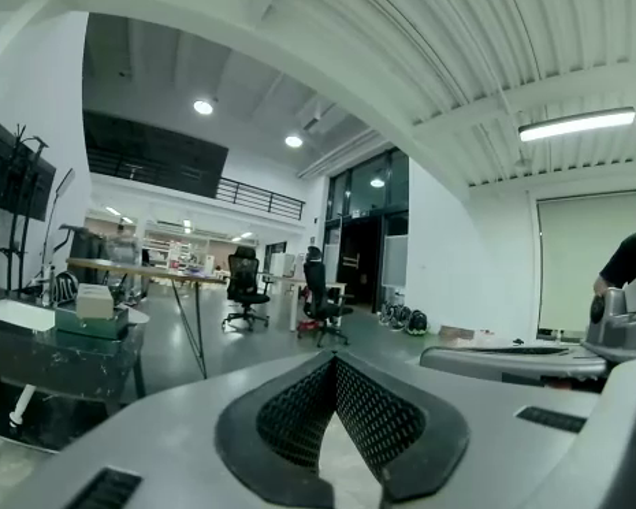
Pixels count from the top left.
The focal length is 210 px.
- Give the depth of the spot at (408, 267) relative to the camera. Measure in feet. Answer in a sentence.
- I'd estimate 13.9 feet.
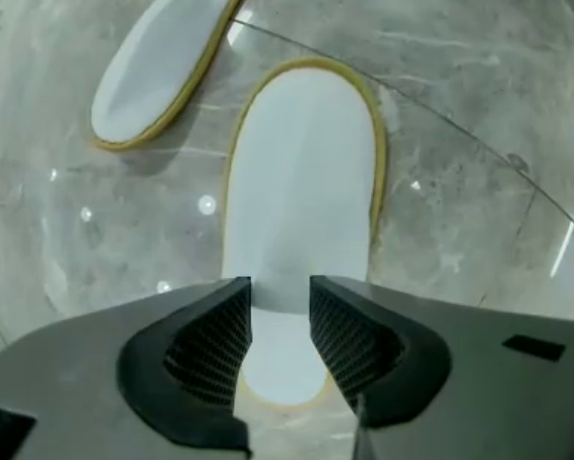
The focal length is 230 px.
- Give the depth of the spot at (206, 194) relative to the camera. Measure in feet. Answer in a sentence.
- I'd estimate 0.5 feet.
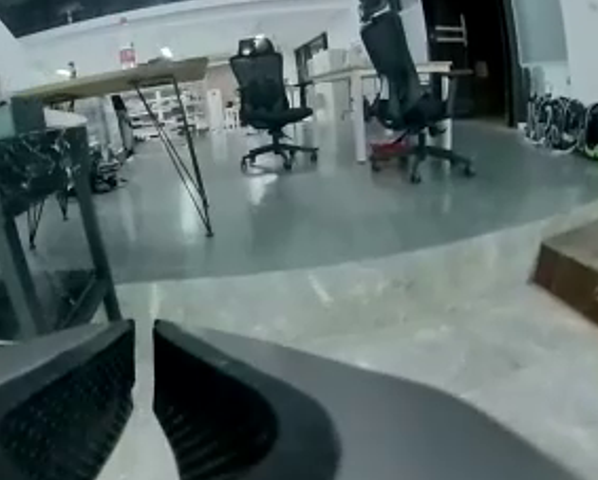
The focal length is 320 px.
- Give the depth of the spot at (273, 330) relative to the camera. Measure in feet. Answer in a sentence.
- I'd estimate 4.0 feet.
